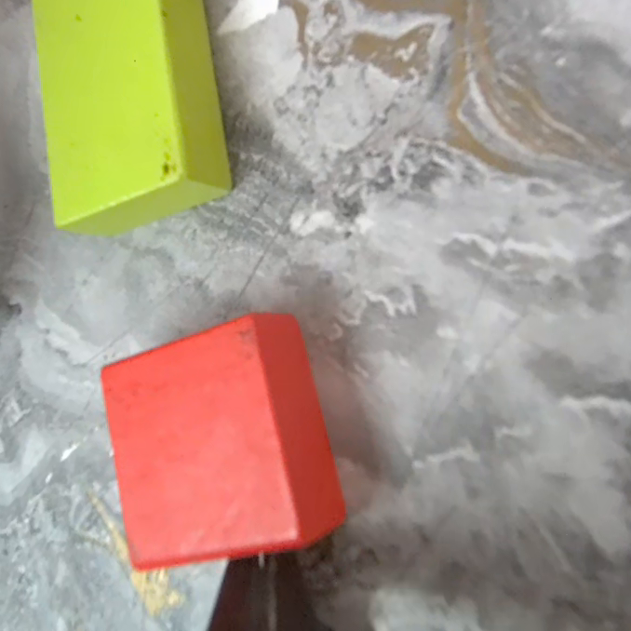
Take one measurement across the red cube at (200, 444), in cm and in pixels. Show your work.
Physical size ≈ 3.2 cm
Opposite edges: (115, 459), (325, 423)
Size in pixels = √((325 - 115)² + (459 - 423)²) = 213 px
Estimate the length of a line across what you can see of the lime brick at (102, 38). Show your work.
Physical size ≈ 3.2 cm
Opposite edges: (37, 49), (205, 23)
Size in pixels = √((205 - 37)² + (49 - 23)²) = 170 px
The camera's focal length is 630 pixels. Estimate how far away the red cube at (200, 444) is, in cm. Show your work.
Depth = focal length · physical size / size in pixels = 630 · 3.2 / 213 = 9.5 cm
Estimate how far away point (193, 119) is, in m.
0.102
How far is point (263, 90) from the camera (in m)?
0.109
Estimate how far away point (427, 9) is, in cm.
9.6
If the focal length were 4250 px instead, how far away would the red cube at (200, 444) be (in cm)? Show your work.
Depth = focal length · physical size / size in pixels = 4250 · 3.2 / 213 = 63.8 cm
